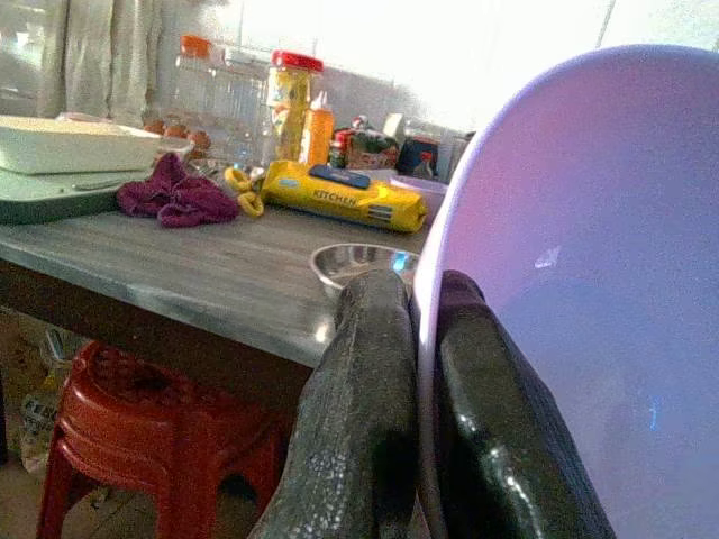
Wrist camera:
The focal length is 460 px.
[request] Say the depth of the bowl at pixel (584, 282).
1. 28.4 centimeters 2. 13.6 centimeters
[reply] 2
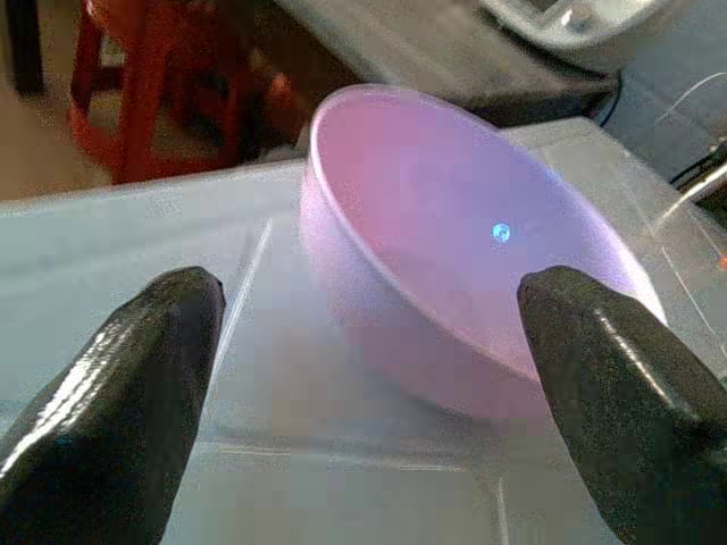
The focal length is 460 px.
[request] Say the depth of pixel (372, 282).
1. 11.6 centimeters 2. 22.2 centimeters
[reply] 1
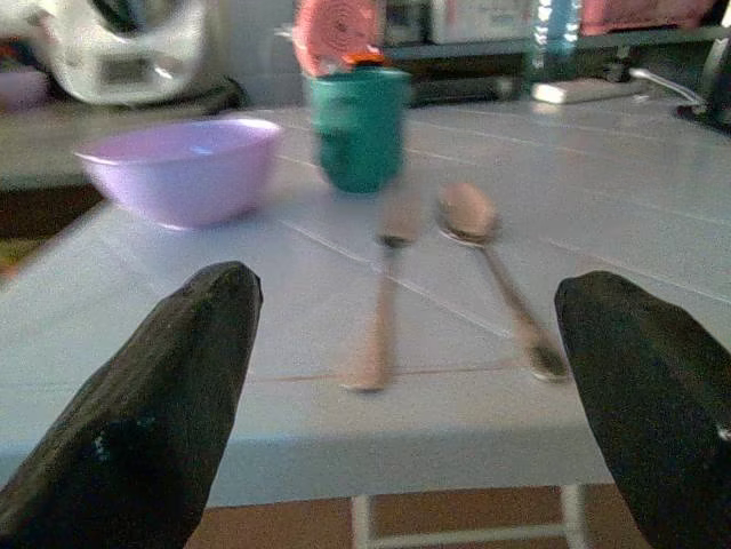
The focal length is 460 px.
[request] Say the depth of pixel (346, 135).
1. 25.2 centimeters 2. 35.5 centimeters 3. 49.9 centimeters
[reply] 2
